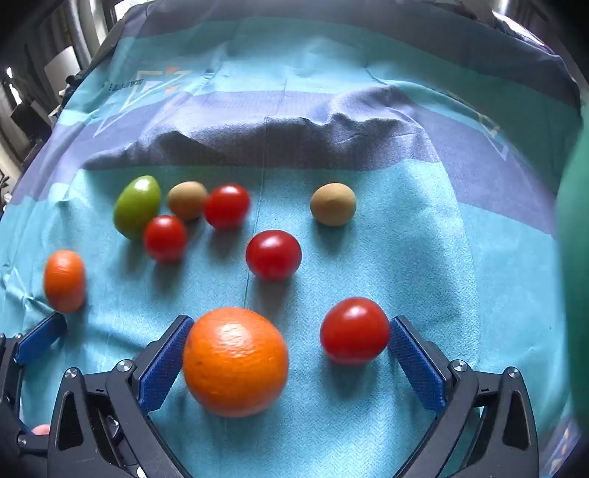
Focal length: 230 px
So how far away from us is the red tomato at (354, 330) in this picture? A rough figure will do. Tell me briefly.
About 85 millimetres from the camera.
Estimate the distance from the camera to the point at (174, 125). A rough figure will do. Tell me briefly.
146 millimetres from the camera.
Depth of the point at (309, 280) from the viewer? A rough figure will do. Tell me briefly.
Estimated at 122 millimetres.
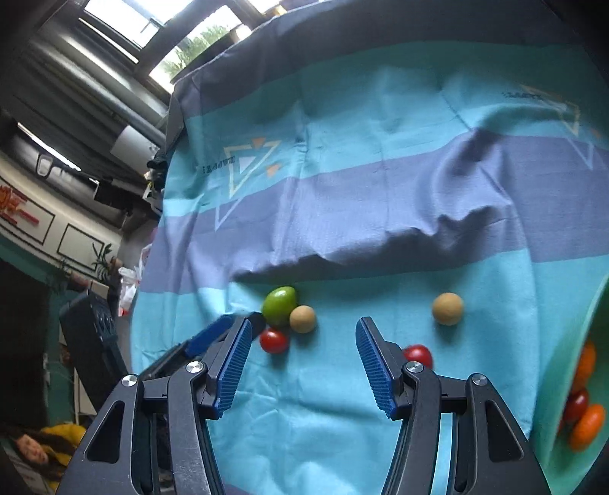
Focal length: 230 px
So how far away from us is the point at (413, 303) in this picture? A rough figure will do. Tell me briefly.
About 185 millimetres from the camera.
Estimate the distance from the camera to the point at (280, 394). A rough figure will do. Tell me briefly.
212 millimetres from the camera.
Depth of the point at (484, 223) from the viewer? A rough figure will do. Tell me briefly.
Estimated at 148 millimetres.
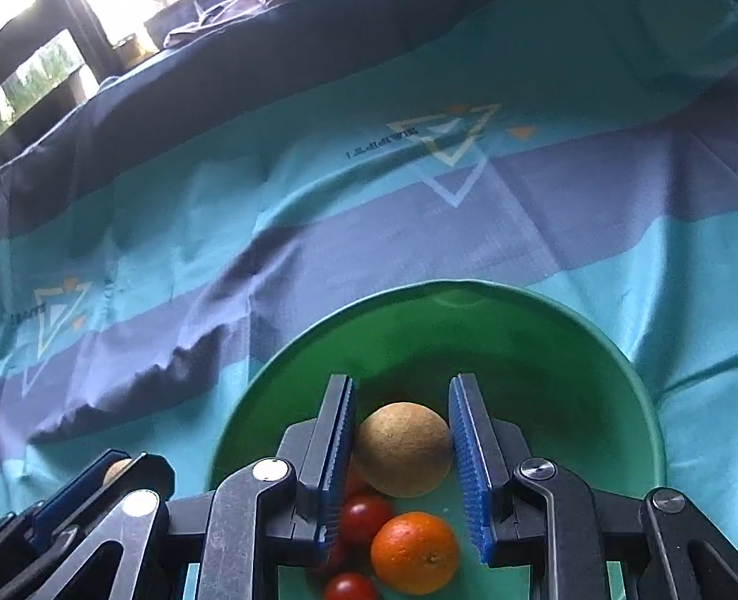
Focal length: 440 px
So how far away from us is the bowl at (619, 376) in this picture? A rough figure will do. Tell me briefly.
About 157 millimetres from the camera.
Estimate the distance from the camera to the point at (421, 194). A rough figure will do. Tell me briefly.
405 millimetres from the camera.
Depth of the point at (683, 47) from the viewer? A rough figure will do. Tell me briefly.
Estimated at 339 millimetres.
